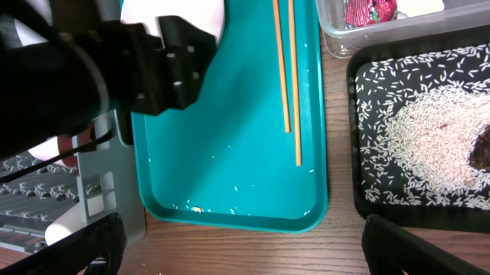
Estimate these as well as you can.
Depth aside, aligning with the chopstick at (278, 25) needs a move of two inches right and three inches up.
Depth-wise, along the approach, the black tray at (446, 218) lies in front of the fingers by five inches.
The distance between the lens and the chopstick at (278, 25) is twelve inches.
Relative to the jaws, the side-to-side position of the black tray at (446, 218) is nine inches right.
